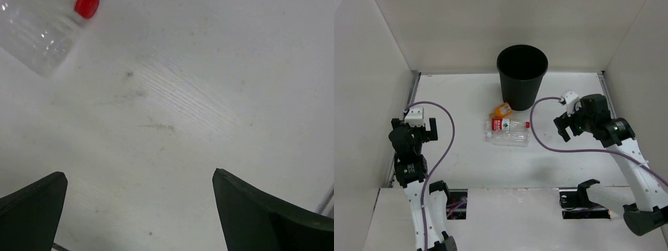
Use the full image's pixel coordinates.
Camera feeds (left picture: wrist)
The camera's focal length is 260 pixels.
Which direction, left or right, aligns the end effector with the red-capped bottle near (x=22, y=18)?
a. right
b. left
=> b. left
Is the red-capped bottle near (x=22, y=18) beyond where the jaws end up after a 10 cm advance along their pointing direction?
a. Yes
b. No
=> a. Yes
